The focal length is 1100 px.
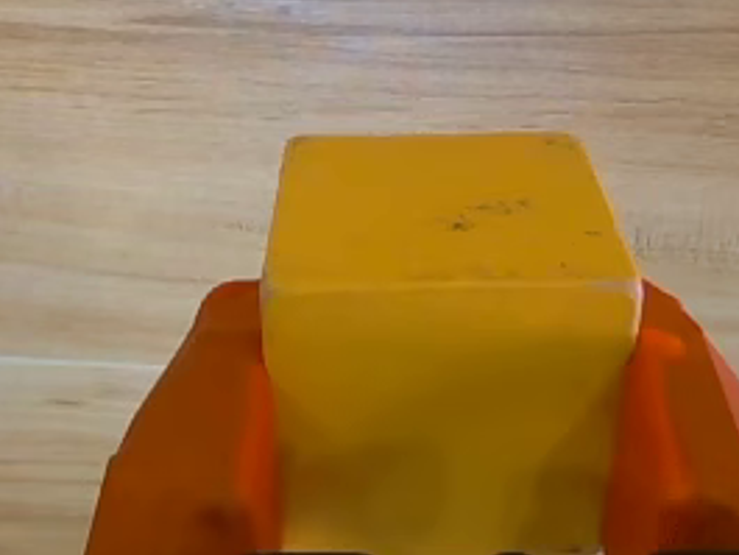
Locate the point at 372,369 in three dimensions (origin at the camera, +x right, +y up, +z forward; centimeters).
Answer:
(0.0, -1.0, 12.2)

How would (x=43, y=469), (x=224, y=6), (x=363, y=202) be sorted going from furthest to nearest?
(x=43, y=469)
(x=224, y=6)
(x=363, y=202)

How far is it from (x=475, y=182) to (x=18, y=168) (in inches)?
6.23

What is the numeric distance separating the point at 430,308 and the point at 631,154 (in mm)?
146

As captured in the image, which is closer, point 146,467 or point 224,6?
point 146,467

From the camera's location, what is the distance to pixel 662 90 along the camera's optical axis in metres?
0.24

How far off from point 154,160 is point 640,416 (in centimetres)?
16.4

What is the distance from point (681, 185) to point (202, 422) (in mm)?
171

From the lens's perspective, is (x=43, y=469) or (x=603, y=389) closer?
(x=603, y=389)

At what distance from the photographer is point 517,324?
0.390 ft

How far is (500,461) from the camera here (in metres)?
0.13

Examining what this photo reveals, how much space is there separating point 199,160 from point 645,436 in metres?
0.16

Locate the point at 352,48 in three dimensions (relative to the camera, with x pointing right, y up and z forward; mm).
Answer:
(-4, 50, 238)

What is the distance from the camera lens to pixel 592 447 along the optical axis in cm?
12.8

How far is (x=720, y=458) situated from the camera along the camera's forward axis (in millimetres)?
106

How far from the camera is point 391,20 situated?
0.768 feet

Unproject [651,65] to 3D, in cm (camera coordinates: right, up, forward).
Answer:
(6.2, 4.7, 23.8)

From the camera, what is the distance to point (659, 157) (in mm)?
250

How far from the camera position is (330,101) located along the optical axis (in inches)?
9.66

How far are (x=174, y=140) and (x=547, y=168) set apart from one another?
0.446 feet

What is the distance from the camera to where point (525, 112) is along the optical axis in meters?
0.25

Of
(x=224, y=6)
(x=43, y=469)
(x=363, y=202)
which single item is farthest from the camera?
(x=43, y=469)

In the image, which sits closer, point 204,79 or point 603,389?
point 603,389
